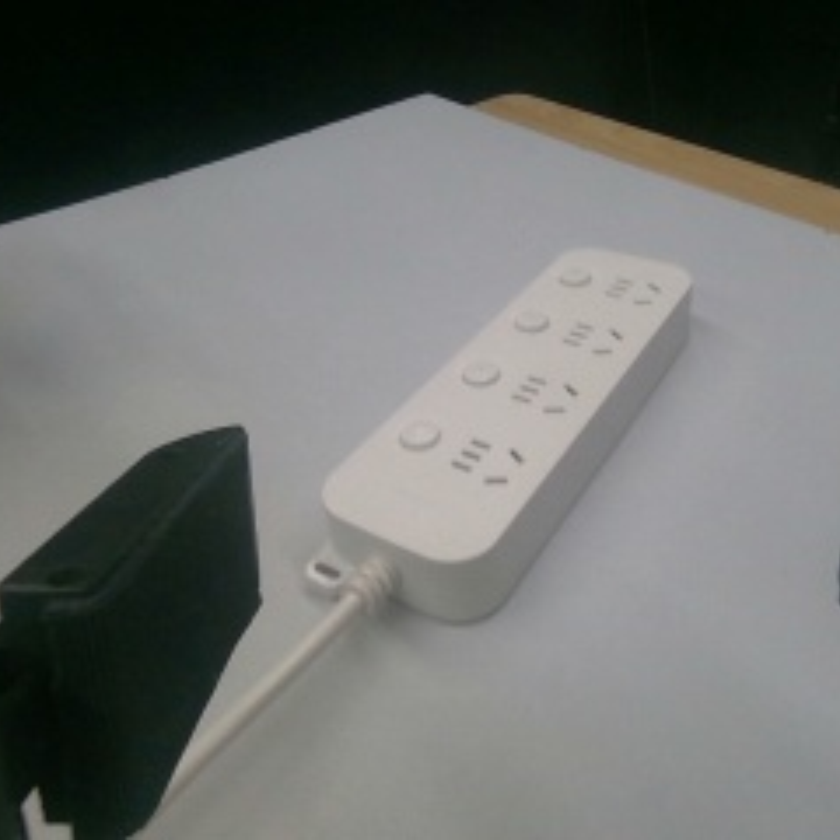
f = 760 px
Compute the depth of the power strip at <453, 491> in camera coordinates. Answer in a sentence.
The distance from the camera to the power strip at <453, 491> is 255 millimetres.
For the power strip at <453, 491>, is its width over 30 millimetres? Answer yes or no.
yes
